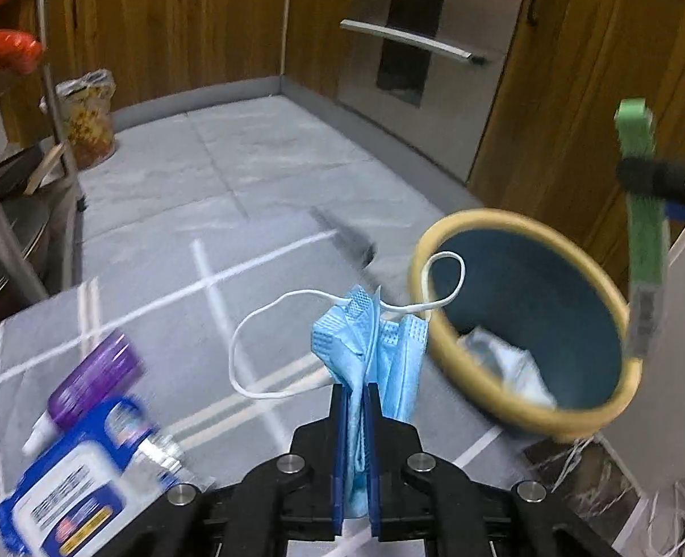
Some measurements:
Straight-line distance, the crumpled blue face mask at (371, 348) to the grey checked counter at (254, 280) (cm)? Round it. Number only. 20
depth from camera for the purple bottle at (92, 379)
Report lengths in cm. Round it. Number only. 20
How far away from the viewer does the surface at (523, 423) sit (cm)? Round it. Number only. 21
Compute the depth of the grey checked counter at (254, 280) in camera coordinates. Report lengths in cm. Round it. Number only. 31
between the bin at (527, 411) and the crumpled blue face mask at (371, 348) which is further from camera bin
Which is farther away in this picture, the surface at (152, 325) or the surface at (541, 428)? surface at (152, 325)
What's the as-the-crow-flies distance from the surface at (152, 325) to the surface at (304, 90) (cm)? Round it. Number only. 126
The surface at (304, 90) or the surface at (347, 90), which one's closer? surface at (347, 90)
